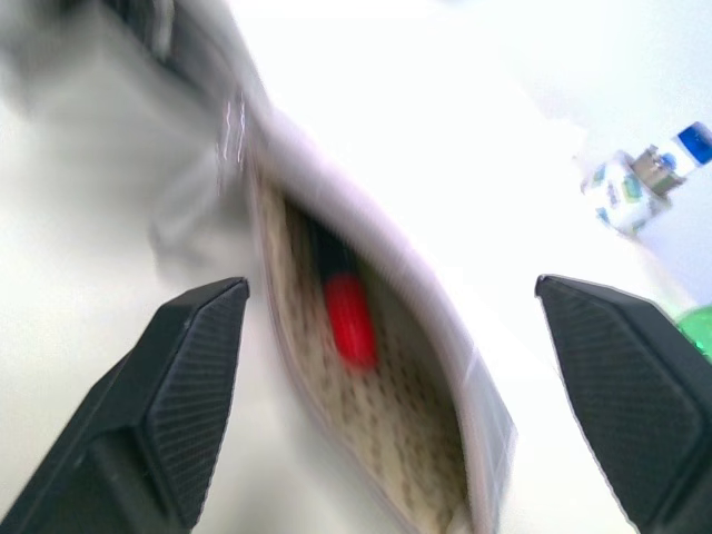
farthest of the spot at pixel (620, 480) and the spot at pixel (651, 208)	the spot at pixel (651, 208)
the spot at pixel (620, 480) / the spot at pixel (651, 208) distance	61.5 centimeters
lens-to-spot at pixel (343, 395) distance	17.0 centimeters
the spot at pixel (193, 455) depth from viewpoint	6.8 centimeters
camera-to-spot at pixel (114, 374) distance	6.3 centimeters
